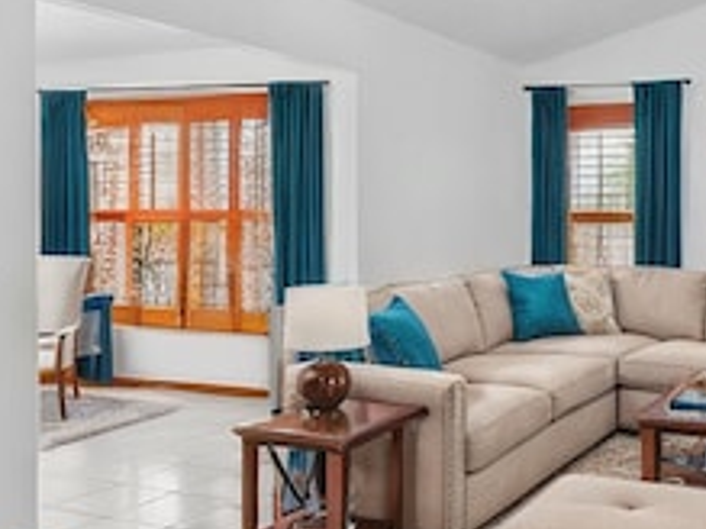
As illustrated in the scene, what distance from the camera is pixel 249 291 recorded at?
6.88 meters

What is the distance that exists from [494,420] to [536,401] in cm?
41

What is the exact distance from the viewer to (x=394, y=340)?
4.20 m

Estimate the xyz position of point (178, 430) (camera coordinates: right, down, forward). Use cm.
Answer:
(-94, 97, 597)

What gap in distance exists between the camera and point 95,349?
7112mm

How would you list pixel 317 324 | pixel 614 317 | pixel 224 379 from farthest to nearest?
pixel 224 379, pixel 614 317, pixel 317 324

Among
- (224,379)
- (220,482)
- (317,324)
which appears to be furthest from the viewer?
(224,379)

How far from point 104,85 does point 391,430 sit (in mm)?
4450

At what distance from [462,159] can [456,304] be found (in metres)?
1.42

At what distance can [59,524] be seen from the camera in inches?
173

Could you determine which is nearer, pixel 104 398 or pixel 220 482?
pixel 220 482

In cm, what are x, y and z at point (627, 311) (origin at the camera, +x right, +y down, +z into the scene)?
(179, 32, 586)

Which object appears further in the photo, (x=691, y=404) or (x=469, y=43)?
(x=469, y=43)

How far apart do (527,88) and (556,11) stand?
108 centimetres

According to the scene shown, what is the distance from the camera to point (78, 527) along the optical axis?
14.2 ft

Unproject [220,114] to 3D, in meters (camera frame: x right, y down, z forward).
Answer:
(-0.86, -1.06, 6.93)

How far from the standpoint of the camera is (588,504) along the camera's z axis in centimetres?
274

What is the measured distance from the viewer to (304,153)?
616 centimetres

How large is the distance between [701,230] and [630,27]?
5.03ft

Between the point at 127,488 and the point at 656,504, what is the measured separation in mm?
2871

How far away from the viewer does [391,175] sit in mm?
5640

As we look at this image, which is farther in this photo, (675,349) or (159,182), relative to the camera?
(159,182)

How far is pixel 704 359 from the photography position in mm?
4897
